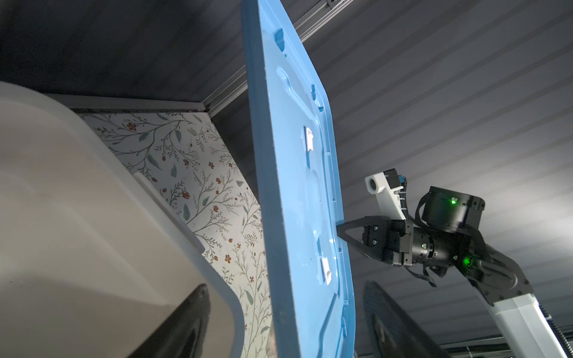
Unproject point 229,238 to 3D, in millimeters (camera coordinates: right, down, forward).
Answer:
(-128, 124, 451)

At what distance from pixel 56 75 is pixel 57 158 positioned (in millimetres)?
242

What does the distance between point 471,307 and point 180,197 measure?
0.845 metres

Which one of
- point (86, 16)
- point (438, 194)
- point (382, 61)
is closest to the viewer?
point (86, 16)

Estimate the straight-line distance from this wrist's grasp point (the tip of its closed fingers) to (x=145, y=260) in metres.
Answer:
0.140

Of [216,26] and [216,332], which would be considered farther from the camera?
[216,26]

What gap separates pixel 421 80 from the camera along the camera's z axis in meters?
0.478

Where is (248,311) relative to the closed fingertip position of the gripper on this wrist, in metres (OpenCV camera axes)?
(-0.079, 0.202, 0.317)

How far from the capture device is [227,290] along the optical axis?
0.184 metres

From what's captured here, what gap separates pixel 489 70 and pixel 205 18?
1.936 ft

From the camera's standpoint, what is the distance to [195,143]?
0.481m

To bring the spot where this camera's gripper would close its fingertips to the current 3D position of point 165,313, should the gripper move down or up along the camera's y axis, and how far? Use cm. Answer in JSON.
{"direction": "down", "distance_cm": 6.9}

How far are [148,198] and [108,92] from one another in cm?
33.2

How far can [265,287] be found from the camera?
19.10 inches

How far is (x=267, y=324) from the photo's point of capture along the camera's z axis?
17.35 inches

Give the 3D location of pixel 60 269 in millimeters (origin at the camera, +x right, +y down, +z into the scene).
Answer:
(-207, 77, 183)

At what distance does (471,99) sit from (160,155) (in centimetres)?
68.6

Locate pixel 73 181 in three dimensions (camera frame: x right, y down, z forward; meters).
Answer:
(-0.154, 0.002, 0.145)

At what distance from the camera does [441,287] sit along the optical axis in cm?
60.4

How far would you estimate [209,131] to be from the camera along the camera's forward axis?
21.66 inches

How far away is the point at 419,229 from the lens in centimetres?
32.9

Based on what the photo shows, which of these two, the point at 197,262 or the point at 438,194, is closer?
the point at 197,262

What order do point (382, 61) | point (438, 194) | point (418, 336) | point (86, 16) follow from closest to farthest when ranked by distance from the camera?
point (418, 336) < point (86, 16) < point (438, 194) < point (382, 61)

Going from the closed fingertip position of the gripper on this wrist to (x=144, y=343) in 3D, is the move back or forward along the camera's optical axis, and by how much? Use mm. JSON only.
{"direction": "back", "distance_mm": 32}

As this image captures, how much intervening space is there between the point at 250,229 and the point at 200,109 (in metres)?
0.356

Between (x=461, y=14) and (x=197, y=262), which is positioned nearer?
(x=197, y=262)

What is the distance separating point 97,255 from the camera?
17.1 cm
